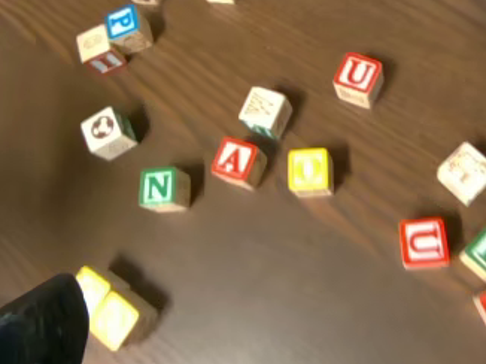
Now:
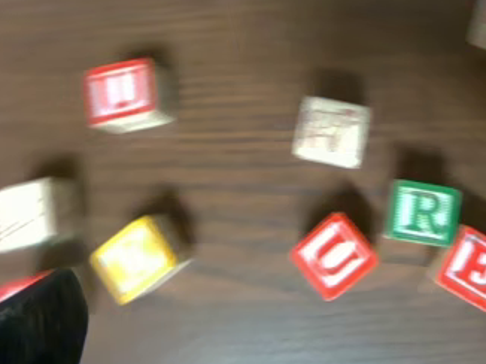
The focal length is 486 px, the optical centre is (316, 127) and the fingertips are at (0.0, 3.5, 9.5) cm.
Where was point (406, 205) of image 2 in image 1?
out of view
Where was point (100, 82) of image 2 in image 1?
[350, 62]
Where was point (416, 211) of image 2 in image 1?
out of view
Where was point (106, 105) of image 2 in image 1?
[345, 75]
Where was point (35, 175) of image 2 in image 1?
[276, 91]
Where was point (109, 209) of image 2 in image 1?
[303, 135]
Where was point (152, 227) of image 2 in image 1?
[328, 159]
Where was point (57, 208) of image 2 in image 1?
[280, 116]
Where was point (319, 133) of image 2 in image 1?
[461, 166]
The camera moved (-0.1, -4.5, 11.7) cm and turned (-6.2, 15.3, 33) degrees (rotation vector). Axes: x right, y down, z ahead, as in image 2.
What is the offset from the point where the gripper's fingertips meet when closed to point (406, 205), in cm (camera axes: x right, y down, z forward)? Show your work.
Same point in image 1: out of view, so can't triangulate
Depth ~ 23.1 cm
Right of the camera = (x - centre x) * depth / focal length = (406 - 316) * 23.1 / 486 = 4.3 cm
Down from the camera = (y - centre y) * depth / focal length = (205 - 127) * 23.1 / 486 = 3.7 cm
From the fingertips = (right, down, depth) - fingertips = (4.3, 3.7, 23.1) - (0.0, 3.5, 9.5) = (4.3, 0.2, 13.6) cm
Would closing now pinch that exact spot? no
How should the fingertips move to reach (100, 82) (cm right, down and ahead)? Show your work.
Same point in image 1: (350, 62)
Lens distortion: small
Corrected for the turn = (350, 62) rotated by (6.2, -15.3, -33) degrees = (167, 37)
Disparity in x = 167 - 100 = 67 px
Pixels from centre = 167 - 316 = -149 px
Depth = (focal length * move right - pixels from centre * move ahead) / disparity = (486 * (-0.1) - (-149) * 11.7) / 67 = (-48.6 - (-1743.3)) / 67 = 1694.7 / 67 = 25.3 cm
Right of the camera = (x - centre x) * depth / focal length = (100 - 316) * 25.3 / 486 = -11.2 cm
Down from the camera = (y - centre y) * depth / focal length = (82 - 127) * 25.3 / 486 = -2.3 cm
From the fingertips = (right, down, depth) - fingertips = (-11.2, -2.3, 25.3) - (0.0, 3.5, 9.5) = (-11.2, -5.8, 15.8) cm
Would closing now pinch that exact spot? no
